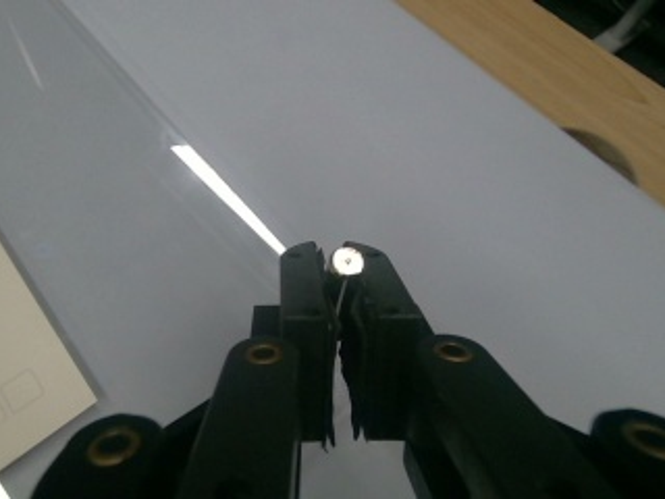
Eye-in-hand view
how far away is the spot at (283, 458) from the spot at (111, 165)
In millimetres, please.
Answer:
~137 millimetres
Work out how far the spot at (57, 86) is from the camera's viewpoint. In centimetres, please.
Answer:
~16 centimetres
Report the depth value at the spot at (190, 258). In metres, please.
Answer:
~0.14 metres
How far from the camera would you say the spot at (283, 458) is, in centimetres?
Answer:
~5 centimetres
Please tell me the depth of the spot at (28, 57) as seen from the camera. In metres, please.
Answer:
~0.17 metres
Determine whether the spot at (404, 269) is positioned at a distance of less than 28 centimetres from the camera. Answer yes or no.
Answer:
yes
